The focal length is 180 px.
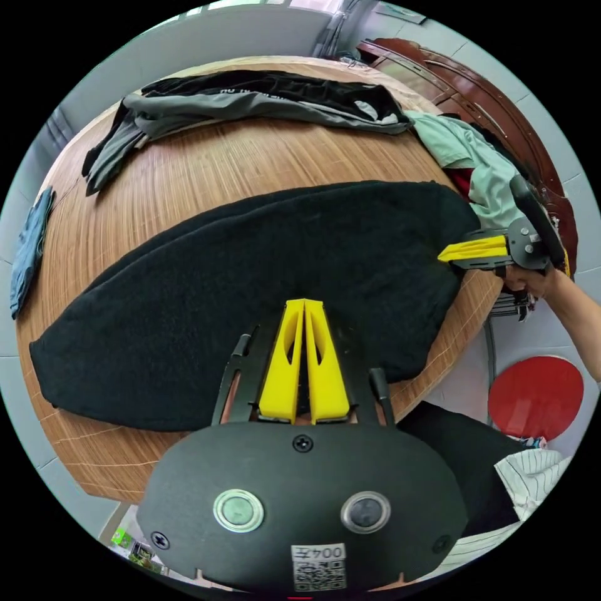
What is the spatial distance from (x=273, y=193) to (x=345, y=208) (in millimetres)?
106

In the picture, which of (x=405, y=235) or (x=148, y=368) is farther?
(x=405, y=235)

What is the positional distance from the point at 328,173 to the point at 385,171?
162 mm

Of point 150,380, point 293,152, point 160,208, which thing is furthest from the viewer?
point 293,152

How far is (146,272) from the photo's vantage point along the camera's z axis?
0.157 m

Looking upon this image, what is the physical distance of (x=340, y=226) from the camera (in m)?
0.218

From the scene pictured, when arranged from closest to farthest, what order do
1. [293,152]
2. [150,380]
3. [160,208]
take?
[150,380], [160,208], [293,152]

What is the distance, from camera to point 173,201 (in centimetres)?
21.0

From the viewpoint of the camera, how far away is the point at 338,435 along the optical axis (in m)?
0.048

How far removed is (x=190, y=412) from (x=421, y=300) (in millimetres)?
331

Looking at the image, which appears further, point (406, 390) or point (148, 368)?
point (406, 390)

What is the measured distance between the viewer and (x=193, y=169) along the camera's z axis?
221mm

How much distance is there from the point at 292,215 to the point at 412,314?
208mm

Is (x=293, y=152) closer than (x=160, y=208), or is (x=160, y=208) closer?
(x=160, y=208)

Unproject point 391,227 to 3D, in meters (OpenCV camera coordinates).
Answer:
(0.141, -0.123, 0.240)

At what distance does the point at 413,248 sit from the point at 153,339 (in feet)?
1.249

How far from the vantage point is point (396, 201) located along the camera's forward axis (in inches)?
9.92

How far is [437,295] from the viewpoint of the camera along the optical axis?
0.227m

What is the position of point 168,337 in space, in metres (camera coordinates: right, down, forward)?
(-0.143, 0.034, 0.157)

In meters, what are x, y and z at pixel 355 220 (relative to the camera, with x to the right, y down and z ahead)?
(0.077, -0.121, 0.226)

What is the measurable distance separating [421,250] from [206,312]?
0.326 metres

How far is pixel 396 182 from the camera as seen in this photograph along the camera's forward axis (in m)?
0.268

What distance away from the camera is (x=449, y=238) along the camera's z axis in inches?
10.56
